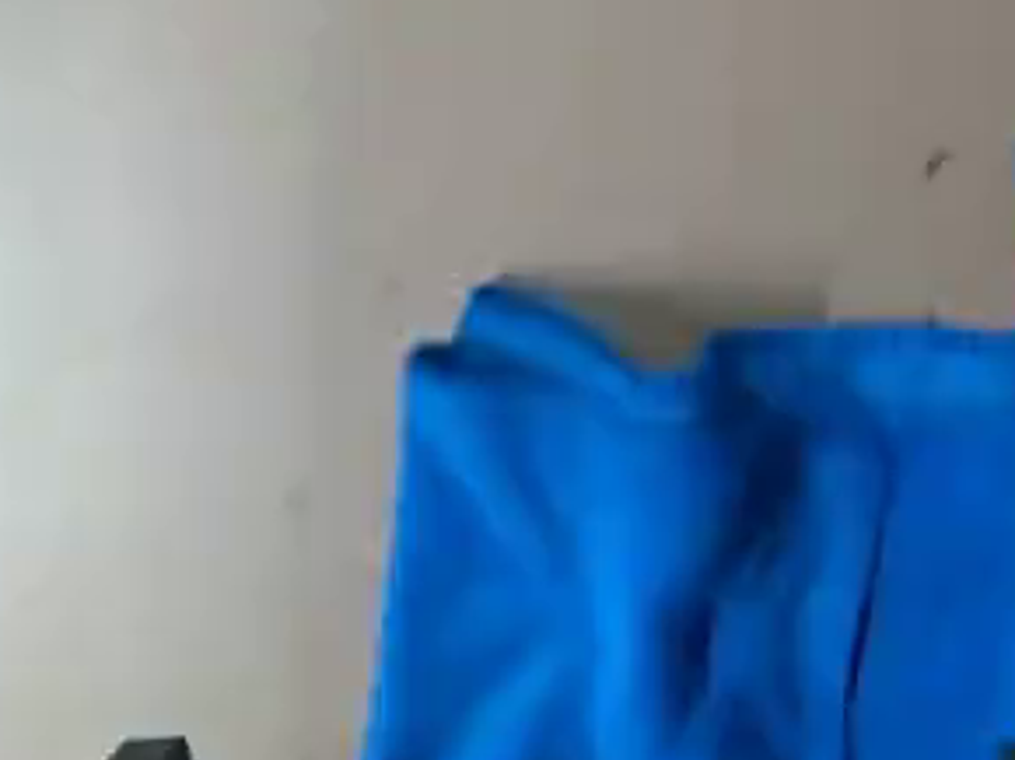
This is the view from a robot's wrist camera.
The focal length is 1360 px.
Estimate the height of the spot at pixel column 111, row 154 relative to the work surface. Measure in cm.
Around 0.0 cm.
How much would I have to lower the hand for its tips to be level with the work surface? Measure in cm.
Around 14.3 cm.
